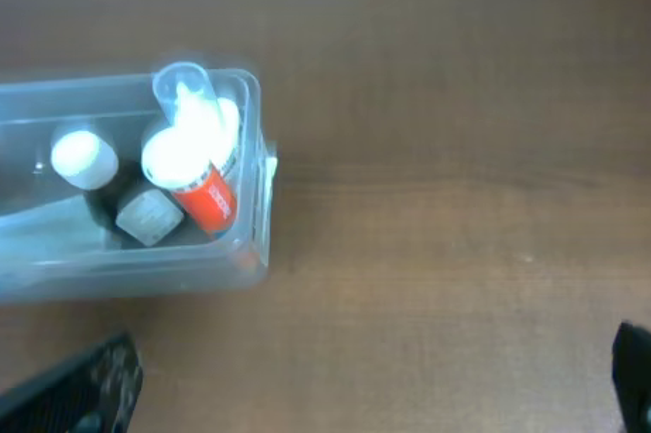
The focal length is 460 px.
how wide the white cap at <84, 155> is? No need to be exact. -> About 4 centimeters.
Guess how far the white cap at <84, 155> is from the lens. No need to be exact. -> About 26 centimeters.
